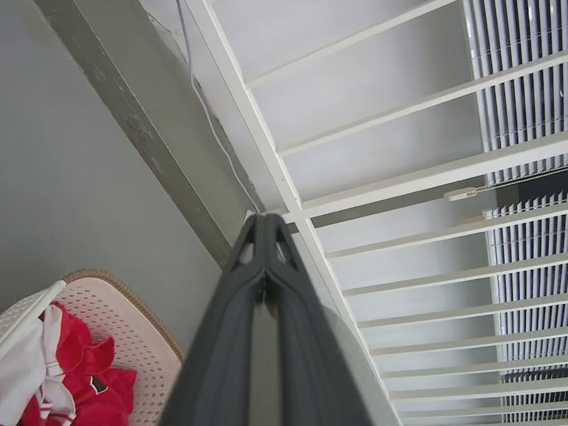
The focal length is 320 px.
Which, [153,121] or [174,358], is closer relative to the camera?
[174,358]

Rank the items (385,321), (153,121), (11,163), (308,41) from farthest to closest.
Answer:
(385,321) > (308,41) > (153,121) > (11,163)

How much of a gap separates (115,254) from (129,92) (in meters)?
0.332

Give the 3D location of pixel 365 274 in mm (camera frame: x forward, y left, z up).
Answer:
(1276, -313, -240)

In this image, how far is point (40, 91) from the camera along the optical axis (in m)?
0.498

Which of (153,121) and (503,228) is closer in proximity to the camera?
(153,121)

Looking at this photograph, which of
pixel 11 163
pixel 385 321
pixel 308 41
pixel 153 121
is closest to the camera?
pixel 11 163

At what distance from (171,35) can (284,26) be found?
0.312 metres

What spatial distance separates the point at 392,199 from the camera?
43.21 inches

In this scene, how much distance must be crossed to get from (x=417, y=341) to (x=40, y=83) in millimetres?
1457

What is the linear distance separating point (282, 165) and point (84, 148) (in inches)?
18.67

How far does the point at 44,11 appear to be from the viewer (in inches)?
20.73

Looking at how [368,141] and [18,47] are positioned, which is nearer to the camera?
[18,47]

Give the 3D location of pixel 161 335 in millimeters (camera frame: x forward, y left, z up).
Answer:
(464, 186, -187)

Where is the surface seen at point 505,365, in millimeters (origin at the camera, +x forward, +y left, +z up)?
(1265, -842, -581)

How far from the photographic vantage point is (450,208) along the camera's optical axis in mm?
1107

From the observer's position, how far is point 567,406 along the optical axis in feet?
4.269

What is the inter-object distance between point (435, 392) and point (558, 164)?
40.75 inches

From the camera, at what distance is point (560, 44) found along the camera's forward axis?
68.3 centimetres

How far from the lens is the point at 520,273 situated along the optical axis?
104.8 cm

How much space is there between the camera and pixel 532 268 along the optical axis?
994 millimetres

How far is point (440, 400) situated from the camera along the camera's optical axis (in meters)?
1.447

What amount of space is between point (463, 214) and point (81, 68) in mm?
1175
